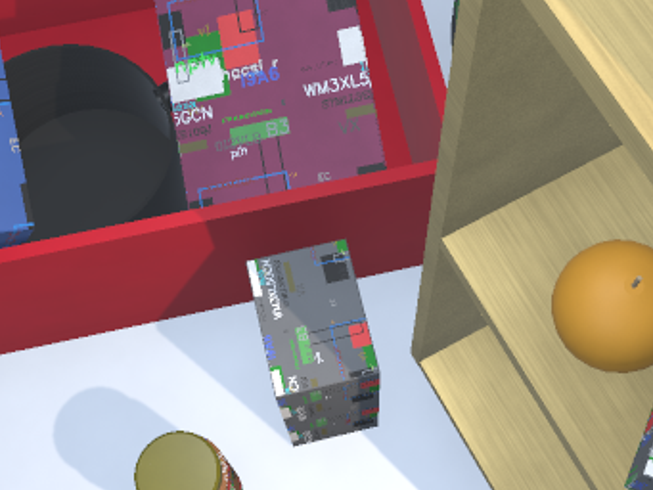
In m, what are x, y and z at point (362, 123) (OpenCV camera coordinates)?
(0.027, -0.089, 0.754)

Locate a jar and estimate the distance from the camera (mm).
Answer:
[188,485], 657 mm

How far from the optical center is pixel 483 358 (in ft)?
2.579

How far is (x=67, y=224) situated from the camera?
2.782ft

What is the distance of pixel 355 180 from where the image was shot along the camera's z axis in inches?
26.50

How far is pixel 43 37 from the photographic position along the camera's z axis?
3.022 ft

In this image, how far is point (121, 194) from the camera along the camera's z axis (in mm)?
857

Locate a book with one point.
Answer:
[265, 60]

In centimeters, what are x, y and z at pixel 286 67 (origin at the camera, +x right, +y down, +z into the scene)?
(-3.0, -13.2, 76.9)

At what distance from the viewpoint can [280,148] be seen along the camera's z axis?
76.4cm

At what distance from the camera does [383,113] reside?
0.880m

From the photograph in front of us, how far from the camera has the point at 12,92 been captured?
829 mm
